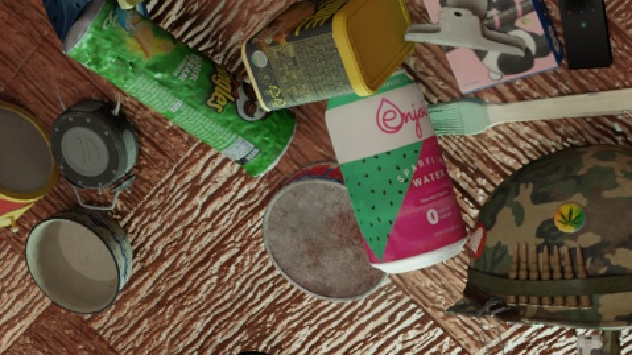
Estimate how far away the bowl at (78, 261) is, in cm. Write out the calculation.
Opposite edges: (25, 260), (132, 260)
Physical size ≈ 11.4 cm
Size in the image = 132 - 25 = 107 px
Focal length ≈ 1210 px
Depth = focal length * physical size / size in the image = 1210 * 11.4 / 107 = 128.9 cm
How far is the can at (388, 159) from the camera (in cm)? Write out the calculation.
Opposite edges: (386, 79), (443, 261)
Physical size ≈ 16.6 cm
Size in the image = sqrt((443 - 386)^2 + (261 - 79)^2) = 191 px
Depth = focal length * physical size / size in the image = 1210 * 16.6 / 191 = 105.2 cm
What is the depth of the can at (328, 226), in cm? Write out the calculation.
Opposite edges: (295, 172), (353, 300)
Physical size ≈ 13.4 cm
Size in the image = sqrt((353 - 295)^2 + (300 - 172)^2) = 141 px
Depth = focal length * physical size / size in the image = 1210 * 13.4 / 141 = 115.0 cm
